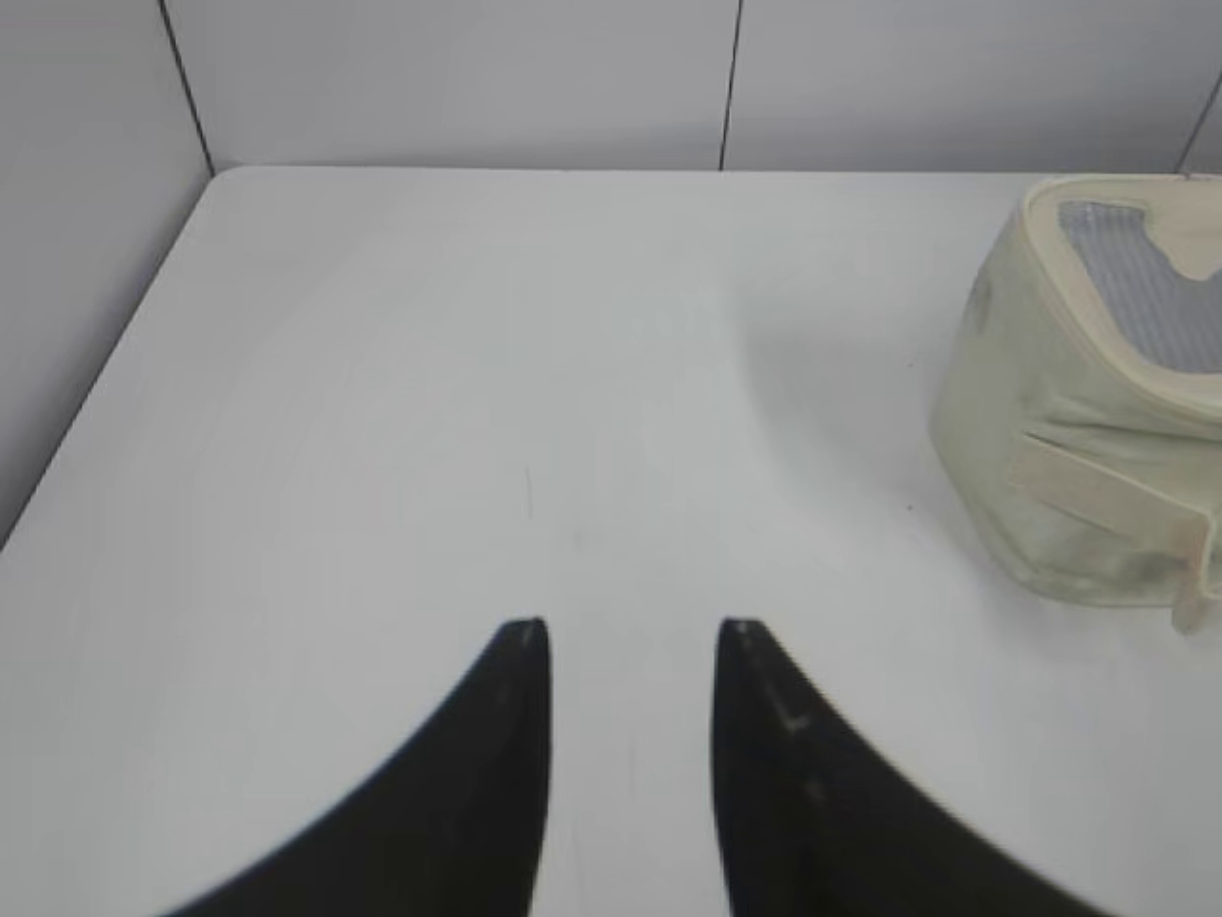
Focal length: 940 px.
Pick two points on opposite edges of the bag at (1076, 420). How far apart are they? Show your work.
True span ≈ 19.5 cm
Edges: (1076, 176), (1076, 602)
Apparent span = 602 − 176 = 426 px
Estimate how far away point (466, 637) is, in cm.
41.8
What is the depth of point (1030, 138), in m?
0.762
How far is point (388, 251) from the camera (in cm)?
63.4
